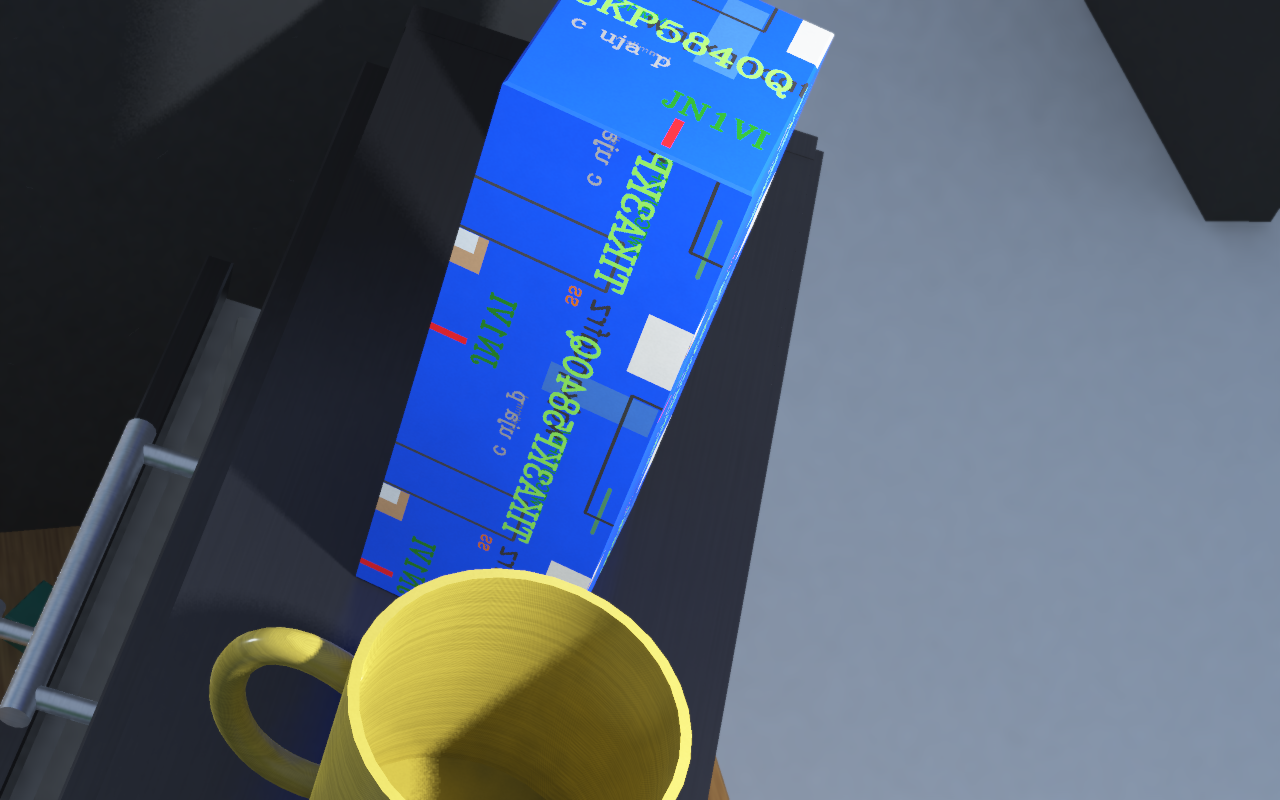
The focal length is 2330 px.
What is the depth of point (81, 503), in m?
1.205
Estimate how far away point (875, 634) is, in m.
2.280
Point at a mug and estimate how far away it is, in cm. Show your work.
Location: (475, 699)
Edge pixels: (210, 684), (679, 684)
Size in pixels = 679 - 210 = 469 px
Real size ≈ 12.7 cm
Depth = focal length * real size / size in pixels = 2330 * 12.7 / 469 = 63.1 cm
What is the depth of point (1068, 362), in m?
2.618
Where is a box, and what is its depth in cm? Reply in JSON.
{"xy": [585, 281], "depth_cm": 61.6}
